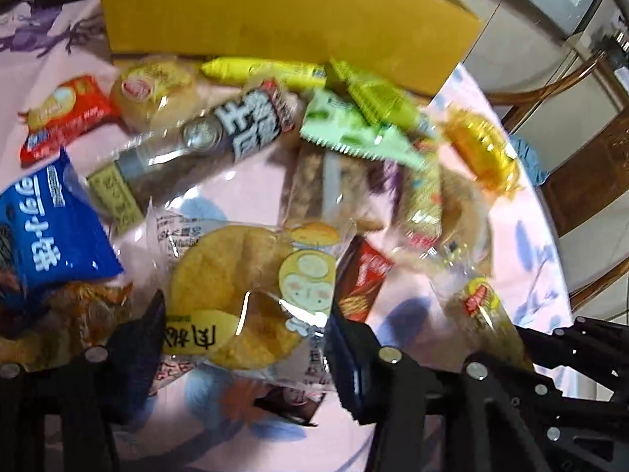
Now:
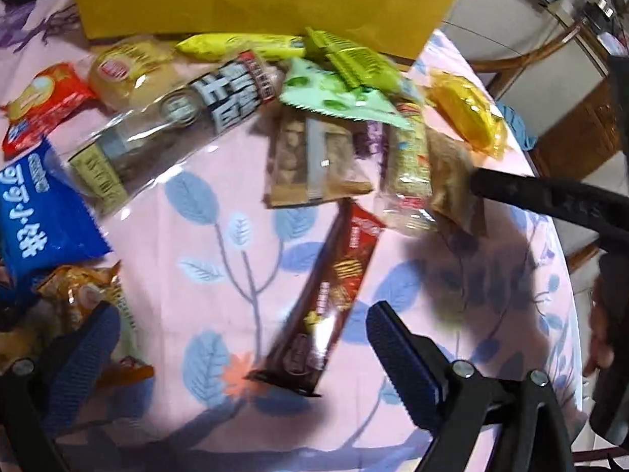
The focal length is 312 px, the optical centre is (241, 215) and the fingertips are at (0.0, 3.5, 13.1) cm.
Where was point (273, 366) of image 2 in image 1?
[274, 394]
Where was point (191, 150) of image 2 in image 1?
[208, 176]
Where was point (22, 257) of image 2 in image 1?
[35, 269]
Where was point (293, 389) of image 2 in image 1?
[290, 417]
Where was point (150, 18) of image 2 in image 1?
[176, 37]
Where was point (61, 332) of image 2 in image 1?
[69, 344]
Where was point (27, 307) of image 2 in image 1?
[36, 317]
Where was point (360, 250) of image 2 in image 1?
[366, 287]
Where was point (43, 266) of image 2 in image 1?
[55, 280]
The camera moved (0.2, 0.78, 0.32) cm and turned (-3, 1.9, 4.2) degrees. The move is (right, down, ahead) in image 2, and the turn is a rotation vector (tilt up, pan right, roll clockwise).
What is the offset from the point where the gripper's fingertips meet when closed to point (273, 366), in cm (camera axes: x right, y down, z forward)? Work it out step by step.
In image 1: (274, 394)
Lens distortion: too large to triangulate
Depth by eye ≈ 14.1 cm
Right of the camera ≈ 1.6 cm
Down from the camera ≈ 7.5 cm
From the fingertips = (right, down, depth) - fingertips = (1.6, 7.5, 14.1) - (0.0, 3.5, 13.1) = (1.6, 4.0, 1.0) cm
Between the fingers? no
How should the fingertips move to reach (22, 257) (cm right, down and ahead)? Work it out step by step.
In image 1: (35, 269)
Lens distortion: too large to triangulate
Depth by eye ≈ 12.6 cm
Right of the camera ≈ -10.9 cm
Down from the camera ≈ 2.1 cm
From the fingertips = (right, down, depth) - fingertips = (-10.9, 2.1, 12.6) - (0.0, 3.5, 13.1) = (-10.9, -1.4, -0.5) cm
Between the fingers? no
